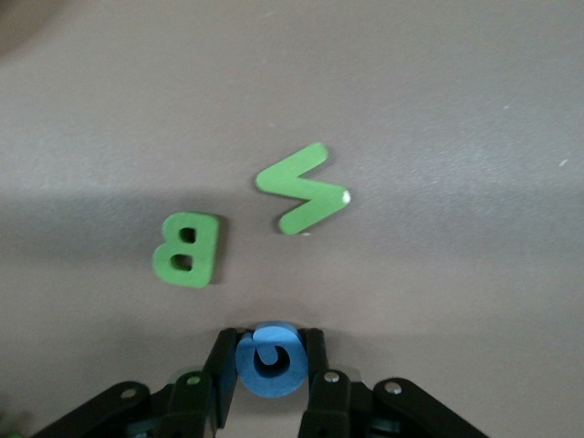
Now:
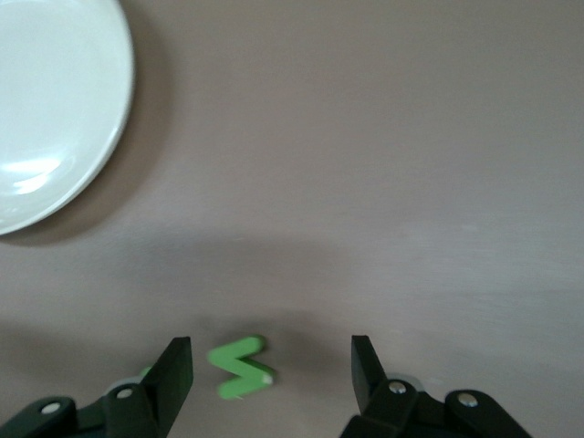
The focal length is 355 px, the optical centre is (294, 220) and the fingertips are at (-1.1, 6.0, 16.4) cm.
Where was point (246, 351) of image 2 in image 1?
[312, 164]
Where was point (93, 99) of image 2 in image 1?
out of view
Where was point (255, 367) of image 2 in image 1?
[328, 183]
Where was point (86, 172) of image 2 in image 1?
out of view
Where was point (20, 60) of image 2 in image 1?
out of view
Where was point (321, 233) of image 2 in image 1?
out of view
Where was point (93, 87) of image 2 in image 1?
out of view
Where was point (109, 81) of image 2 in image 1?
out of view
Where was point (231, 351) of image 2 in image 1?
[290, 167]
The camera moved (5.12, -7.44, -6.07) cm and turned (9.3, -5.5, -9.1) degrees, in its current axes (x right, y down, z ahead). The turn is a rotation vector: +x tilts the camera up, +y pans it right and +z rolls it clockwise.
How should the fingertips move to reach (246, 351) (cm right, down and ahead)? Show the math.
In image 1: (312, 164)
Lens distortion: small
With the camera's turn undone = (312, 164) rotated by (-9.3, 5.5, 9.1) degrees = (350, 228)
Shift in y = 228 − 351 = -123 px
Pixels from centre = 228 − 220 = 8 px
Depth = (focal length × move down − pixels from centre × move ahead) ÷ shift = (355 × (-7.44) − 8 × (-6.07)) ÷ (-123) = (-2641.2 − (-48.56)) ÷ (-123) = -2592.64 ÷ (-123) = 21.1 cm
Right of the camera = (x − centre x) × depth ÷ focal length = (246 − 294) × 21.1 ÷ 355 = -2.9 cm
Down from the camera = (y − centre y) × depth ÷ focal length = (351 − 220) × 21.1 ÷ 355 = 7.8 cm
From the fingertips = (right, down, depth) − fingertips = (-2.9, 7.8, 21.1) − (-1.1, 6.0, 16.4) = (-1.8, 1.8, 4.7) cm
Would the fingertips close on that exact spot? no
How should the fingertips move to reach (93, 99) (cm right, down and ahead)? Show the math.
In image 1: out of view, so can't triangulate
Depth ≈ 23.6 cm
Right of the camera = (x − centre x) × depth ÷ focal length = (93 − 294) × 23.6 ÷ 355 = -13.4 cm
Down from the camera = (y − centre y) × depth ÷ focal length = (99 − 220) × 23.6 ÷ 355 = -8.0 cm
From the fingertips = (right, down, depth) − fingertips = (-13.4, -8.0, 23.6) − (-1.1, 6.0, 16.4) = (-12.3, -14.0, 7.2) cm
Would the fingertips close on that exact spot? no
